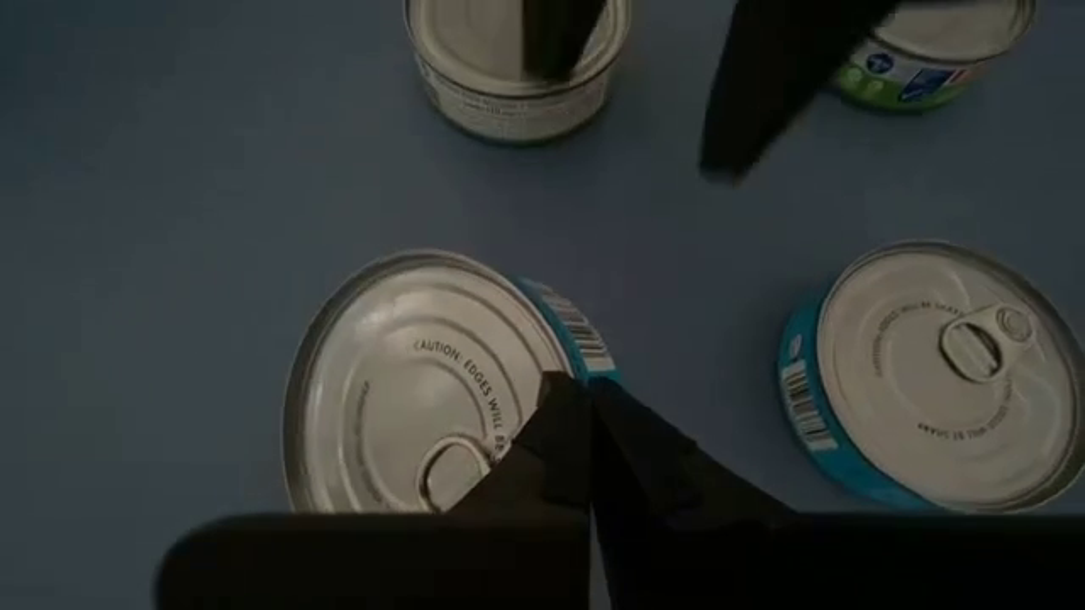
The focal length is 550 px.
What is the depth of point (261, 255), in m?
0.207
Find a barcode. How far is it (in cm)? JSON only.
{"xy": [816, 434], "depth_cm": 17.4}
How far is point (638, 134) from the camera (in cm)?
22.9
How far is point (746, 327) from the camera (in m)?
0.204
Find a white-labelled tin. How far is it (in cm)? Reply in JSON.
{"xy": [514, 109], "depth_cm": 20.3}
